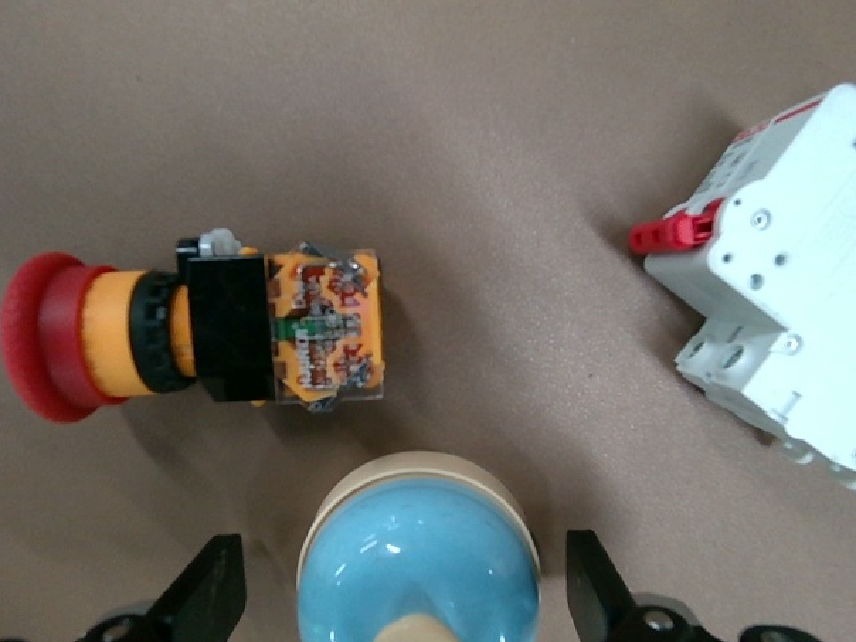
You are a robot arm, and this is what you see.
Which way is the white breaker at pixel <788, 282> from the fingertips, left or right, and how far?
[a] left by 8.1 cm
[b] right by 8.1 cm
b
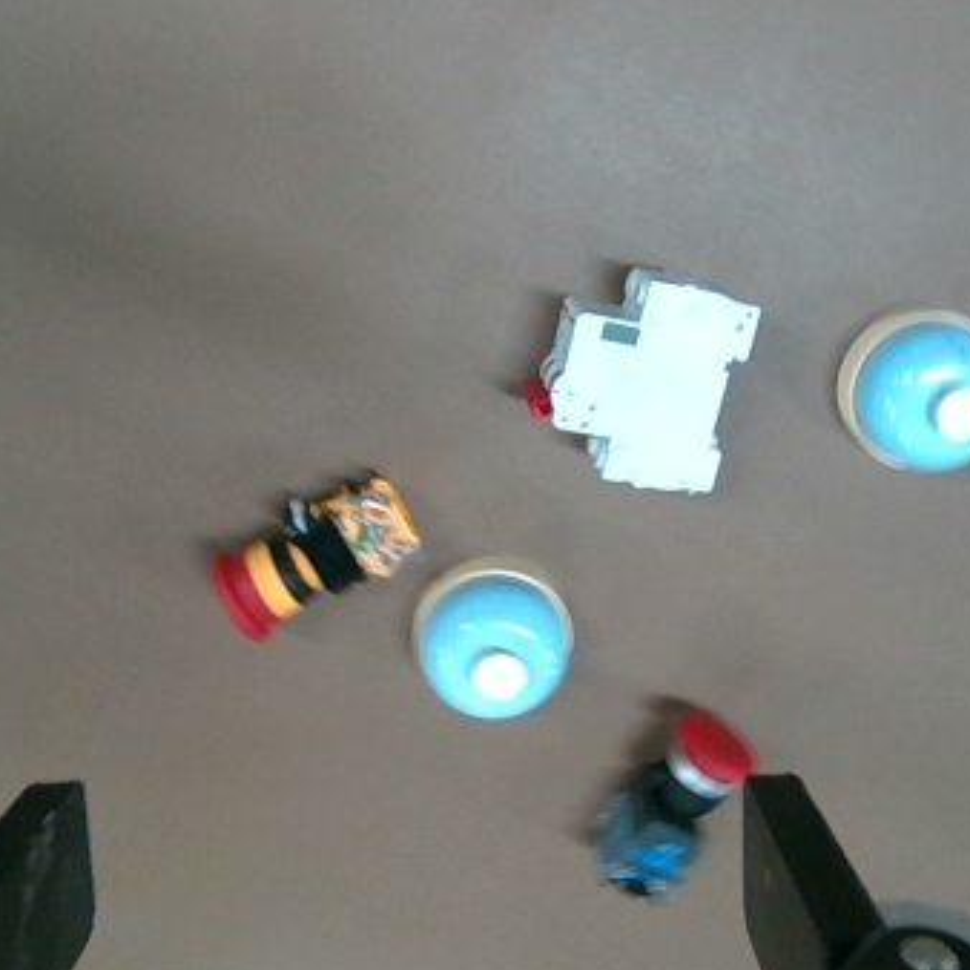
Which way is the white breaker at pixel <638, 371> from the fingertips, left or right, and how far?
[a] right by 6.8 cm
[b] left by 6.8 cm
a
